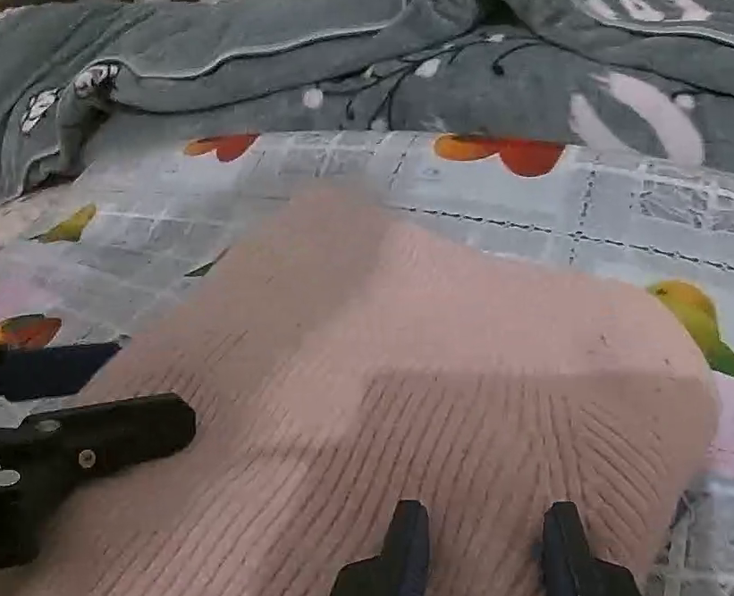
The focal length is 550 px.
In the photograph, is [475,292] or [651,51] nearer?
[475,292]

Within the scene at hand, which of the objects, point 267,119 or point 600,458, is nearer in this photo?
point 600,458

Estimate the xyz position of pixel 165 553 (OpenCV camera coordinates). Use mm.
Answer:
(-51, 58, 116)

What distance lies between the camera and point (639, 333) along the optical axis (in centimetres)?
17.0

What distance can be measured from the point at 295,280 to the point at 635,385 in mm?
141

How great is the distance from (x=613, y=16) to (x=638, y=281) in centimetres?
23.4

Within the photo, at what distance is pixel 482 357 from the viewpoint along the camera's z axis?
0.172m

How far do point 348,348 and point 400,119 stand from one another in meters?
0.283

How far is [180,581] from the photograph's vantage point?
11.0cm

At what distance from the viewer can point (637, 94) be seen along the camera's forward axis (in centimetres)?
32.1

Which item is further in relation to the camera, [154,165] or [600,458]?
[154,165]

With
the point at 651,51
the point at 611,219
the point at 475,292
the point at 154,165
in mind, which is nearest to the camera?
the point at 475,292

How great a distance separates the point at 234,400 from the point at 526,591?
0.342 ft

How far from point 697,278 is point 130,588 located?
0.277 m

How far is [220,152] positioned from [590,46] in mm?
300

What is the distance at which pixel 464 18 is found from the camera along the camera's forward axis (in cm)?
40.3

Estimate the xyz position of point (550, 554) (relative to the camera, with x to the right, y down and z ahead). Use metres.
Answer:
(0.034, 0.049, 0.094)

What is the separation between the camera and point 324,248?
252mm

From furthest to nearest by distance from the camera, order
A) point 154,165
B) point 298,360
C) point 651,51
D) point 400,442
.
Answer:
point 154,165, point 651,51, point 298,360, point 400,442

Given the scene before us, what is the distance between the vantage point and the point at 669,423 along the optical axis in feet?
0.431

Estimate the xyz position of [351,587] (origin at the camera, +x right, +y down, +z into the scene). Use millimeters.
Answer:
(-4, 49, 86)

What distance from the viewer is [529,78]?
35.7 centimetres

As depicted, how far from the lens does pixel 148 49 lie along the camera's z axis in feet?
1.931
